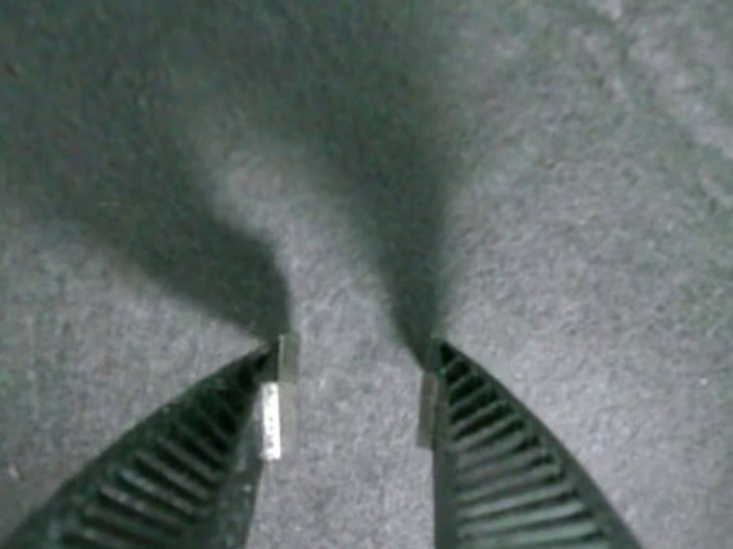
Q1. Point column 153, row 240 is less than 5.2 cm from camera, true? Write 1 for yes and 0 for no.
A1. 0

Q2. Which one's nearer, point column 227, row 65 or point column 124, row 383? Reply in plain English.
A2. Point column 227, row 65 sits closer.

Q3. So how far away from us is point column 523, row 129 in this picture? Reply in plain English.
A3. About 11.1 cm.

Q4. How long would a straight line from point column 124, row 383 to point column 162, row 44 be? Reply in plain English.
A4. ~5.7 cm

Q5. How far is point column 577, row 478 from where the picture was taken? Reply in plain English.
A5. Around 9.2 cm.

